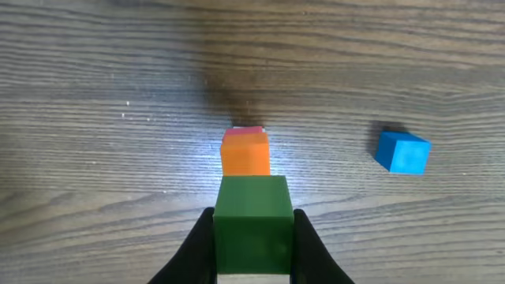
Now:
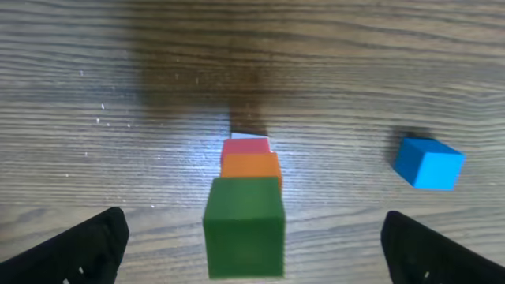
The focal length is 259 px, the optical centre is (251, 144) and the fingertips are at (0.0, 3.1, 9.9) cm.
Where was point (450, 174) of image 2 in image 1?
[419, 160]
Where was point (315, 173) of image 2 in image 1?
[306, 162]
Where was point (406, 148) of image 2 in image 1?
[384, 140]
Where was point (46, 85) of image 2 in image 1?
[84, 85]
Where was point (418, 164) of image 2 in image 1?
[392, 152]
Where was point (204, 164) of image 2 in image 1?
[210, 153]
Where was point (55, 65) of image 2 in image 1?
[92, 69]
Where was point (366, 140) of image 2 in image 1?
[349, 133]
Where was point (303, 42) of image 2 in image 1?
[293, 50]
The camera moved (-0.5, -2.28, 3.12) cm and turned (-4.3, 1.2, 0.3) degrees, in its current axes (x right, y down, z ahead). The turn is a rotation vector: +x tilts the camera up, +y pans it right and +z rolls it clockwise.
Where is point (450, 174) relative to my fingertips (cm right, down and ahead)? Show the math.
Match in image 1: (419, 160)
Lens distortion: small
Corrected for the turn = (419, 160) rotated by (4.3, -1.2, -0.3) degrees = (411, 140)
Parallax in x = 411 - 450 = -39 px
Pixels from centre = 411 - 251 = 160 px
Depth = (focal length × move right - pixels from centre × move ahead) / parallax = (259 × (-0.5) - 160 × 3.12) / (-39) = (-129.5 - 499.2) / (-39) = -628.7 / (-39) = 16.1 cm
Right of the camera = (x - centre x) × depth / focal length = (450 - 251) × 16.1 / 259 = 12.4 cm
Down from the camera = (y - centre y) × depth / focal length = (174 - 144) × 16.1 / 259 = 1.9 cm
Offset = (right, down, depth) - fingertips = (12.4, 1.9, 16.1) - (0.0, 3.1, 9.9) = (12.4, -1.2, 6.2) cm
Between the fingers? no
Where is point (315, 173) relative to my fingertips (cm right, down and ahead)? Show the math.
Match in image 1: (306, 162)
Lens distortion: small
Corrected for the turn = (306, 162) rotated by (4.3, -1.2, -0.3) degrees = (300, 142)
Parallax in y = 142 - 173 = -31 px
Pixels from centre = 142 - 144 = -2 px
Depth = (focal length × move down - pixels from centre × move ahead) / parallax = (259 × (-2.28) - (-2) × 3.12) / (-31) = (-590.52 - (-6.24)) / (-31) = -584.28 / (-31) = 18.8 cm
Right of the camera = (x - centre x) × depth / focal length = (315 - 251) × 18.8 / 259 = 4.6 cm
Down from the camera = (y - centre y) × depth / focal length = (173 - 144) × 18.8 / 259 = 2.1 cm
Offset = (right, down, depth) - fingertips = (4.6, 2.1, 18.8) - (0.0, 3.1, 9.9) = (4.6, -1.0, 8.9) cm
Between the fingers? no
